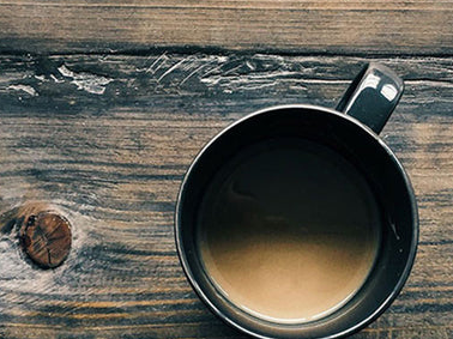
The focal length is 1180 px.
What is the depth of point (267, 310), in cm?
44.4
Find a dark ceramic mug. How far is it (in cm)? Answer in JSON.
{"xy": [352, 147], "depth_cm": 44.0}
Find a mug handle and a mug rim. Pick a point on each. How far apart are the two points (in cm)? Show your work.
Mug handle: at (373, 96), depth ≈ 41.8 cm
Mug rim: at (318, 338), depth ≈ 42.0 cm
Offset across the image ≈ 8.8 cm
Depth offset = 42.0 - 41.8 = 0.2 cm
Distance = sqrt(offset across the image^2 + depth offset^2) = sqrt(8.8^2 + 0.2^2) = 8.8 cm
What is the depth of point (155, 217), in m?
0.462
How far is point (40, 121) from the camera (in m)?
0.464
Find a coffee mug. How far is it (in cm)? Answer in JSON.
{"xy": [302, 217], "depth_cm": 45.0}
